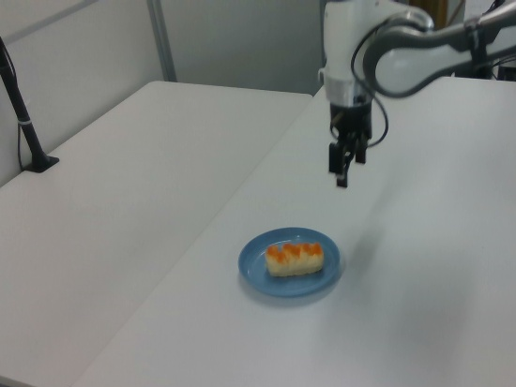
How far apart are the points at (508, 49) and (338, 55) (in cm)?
26.3
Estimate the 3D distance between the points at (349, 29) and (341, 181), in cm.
28.2
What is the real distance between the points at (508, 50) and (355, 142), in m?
0.319
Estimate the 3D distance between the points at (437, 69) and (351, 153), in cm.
25.7
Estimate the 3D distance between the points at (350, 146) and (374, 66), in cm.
22.3
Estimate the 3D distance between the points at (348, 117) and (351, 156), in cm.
7.9
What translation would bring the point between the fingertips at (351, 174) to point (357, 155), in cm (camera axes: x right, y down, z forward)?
1.5, -4.1, 1.9
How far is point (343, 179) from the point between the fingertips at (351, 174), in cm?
5.4
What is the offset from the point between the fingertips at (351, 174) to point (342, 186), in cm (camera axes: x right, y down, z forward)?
-2.0, 2.5, -4.5
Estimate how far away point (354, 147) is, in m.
1.041
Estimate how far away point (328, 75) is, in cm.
96.1
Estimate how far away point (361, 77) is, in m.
0.948
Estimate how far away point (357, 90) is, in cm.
95.5
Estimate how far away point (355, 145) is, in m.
1.039
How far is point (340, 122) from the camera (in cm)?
100.8
